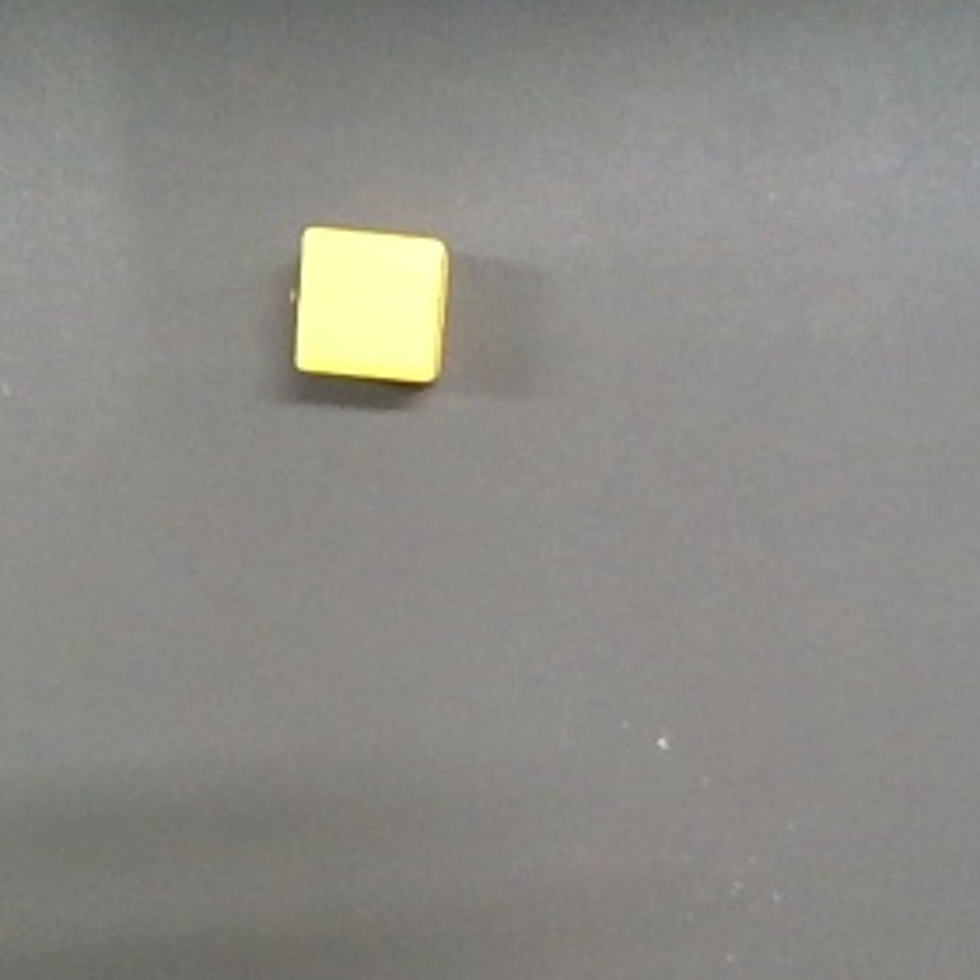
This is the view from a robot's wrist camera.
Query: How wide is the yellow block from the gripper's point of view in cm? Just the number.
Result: 5.3
